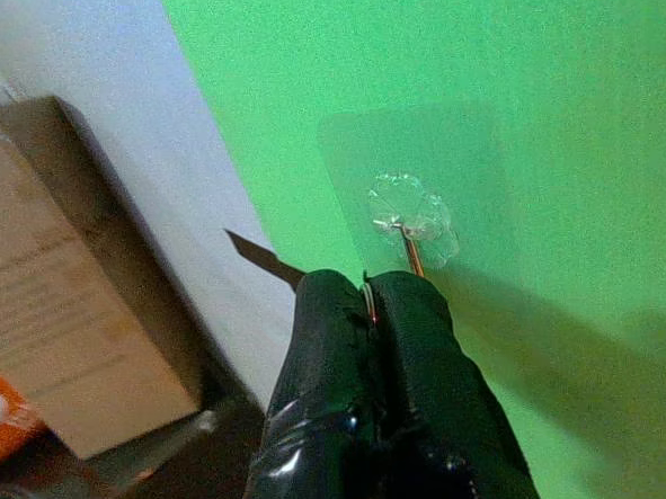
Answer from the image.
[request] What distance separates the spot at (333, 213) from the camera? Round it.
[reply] ~13 cm
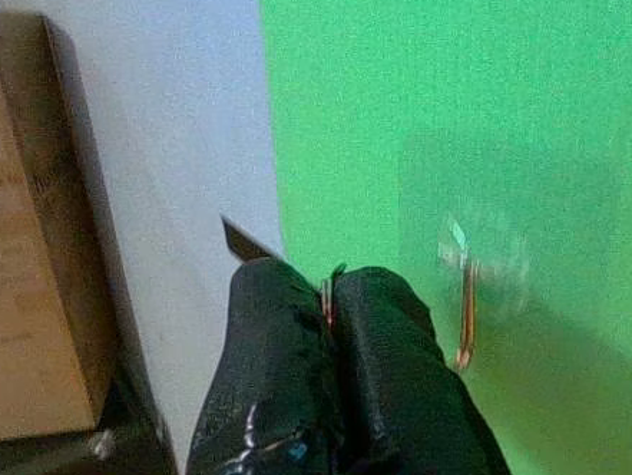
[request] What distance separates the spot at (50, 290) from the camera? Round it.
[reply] ~50 cm
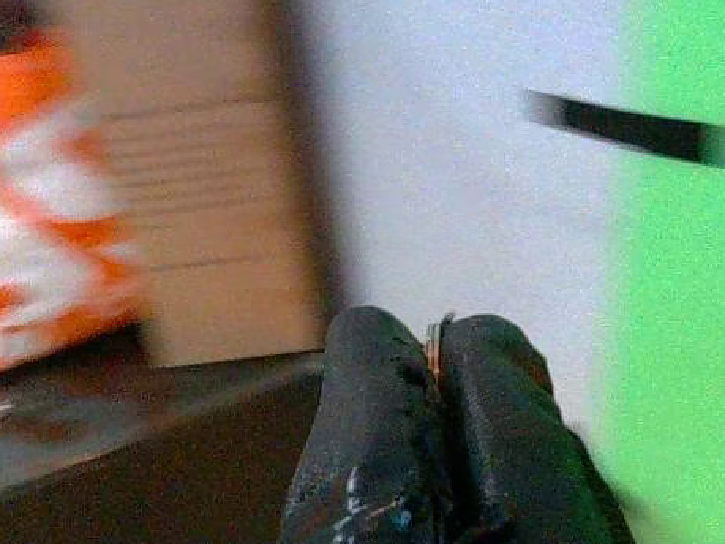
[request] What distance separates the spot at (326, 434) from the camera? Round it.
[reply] ~7 cm
